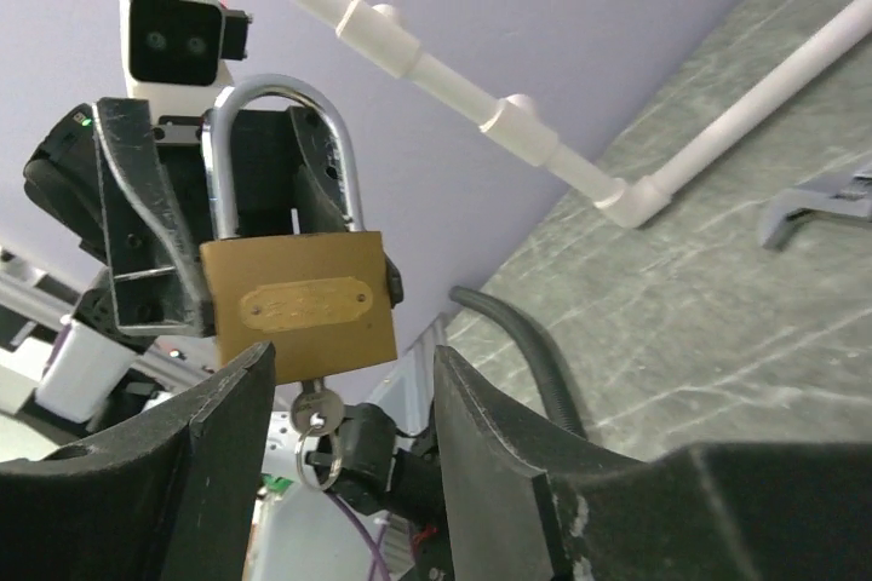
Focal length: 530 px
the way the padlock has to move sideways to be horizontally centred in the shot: right.
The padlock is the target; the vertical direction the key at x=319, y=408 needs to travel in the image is up.
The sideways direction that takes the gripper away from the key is right.
